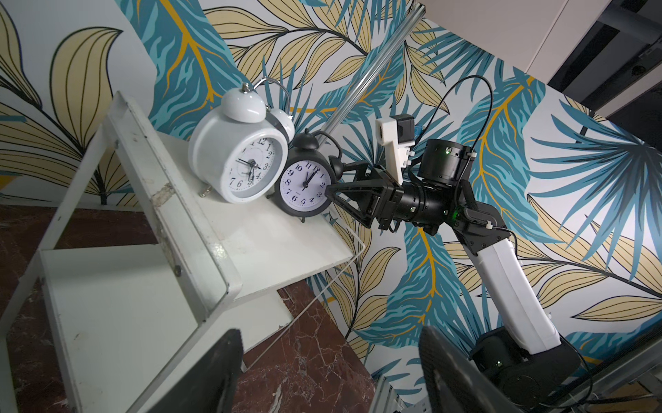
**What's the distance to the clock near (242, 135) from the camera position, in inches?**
The clock near (242, 135) appears at a camera distance of 7.6 inches.

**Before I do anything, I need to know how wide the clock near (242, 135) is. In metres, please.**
The physical width of the clock near (242, 135) comes out to 0.088 metres.

